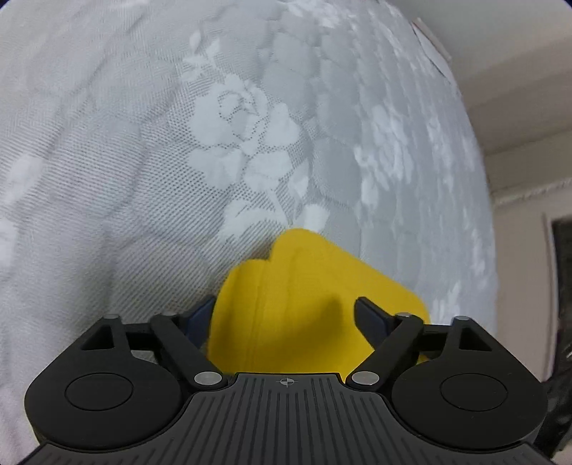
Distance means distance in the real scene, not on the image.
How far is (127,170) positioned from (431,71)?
904 millimetres

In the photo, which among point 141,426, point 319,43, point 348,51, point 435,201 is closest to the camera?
point 141,426

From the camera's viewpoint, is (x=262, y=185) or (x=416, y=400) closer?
(x=416, y=400)

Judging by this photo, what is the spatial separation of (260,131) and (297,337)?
0.568 feet

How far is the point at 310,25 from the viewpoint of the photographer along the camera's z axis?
1.020 ft

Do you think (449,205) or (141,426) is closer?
(141,426)

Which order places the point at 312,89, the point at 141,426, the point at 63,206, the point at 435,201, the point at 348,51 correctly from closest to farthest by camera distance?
the point at 141,426, the point at 63,206, the point at 312,89, the point at 348,51, the point at 435,201

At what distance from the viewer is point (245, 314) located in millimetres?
153

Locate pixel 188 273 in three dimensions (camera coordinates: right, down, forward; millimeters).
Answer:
(-67, 25, 173)

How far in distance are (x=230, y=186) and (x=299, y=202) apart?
0.066m

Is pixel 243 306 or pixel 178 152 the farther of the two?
pixel 178 152

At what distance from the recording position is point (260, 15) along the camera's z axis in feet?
0.838

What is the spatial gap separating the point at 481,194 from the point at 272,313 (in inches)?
30.71

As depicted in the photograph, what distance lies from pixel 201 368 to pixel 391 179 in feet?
1.102

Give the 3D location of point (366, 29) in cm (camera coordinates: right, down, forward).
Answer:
(17.3, -44.6, 42.8)

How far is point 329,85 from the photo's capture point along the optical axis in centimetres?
29.9

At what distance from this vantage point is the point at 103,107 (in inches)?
5.79

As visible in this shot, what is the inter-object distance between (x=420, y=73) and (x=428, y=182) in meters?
0.399

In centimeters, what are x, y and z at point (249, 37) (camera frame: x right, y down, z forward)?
(-4.1, -22.4, 23.8)

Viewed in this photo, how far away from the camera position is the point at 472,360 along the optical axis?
0.059 meters

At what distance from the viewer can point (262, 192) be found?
218mm

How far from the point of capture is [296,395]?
0.183ft

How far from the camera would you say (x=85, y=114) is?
0.138 m
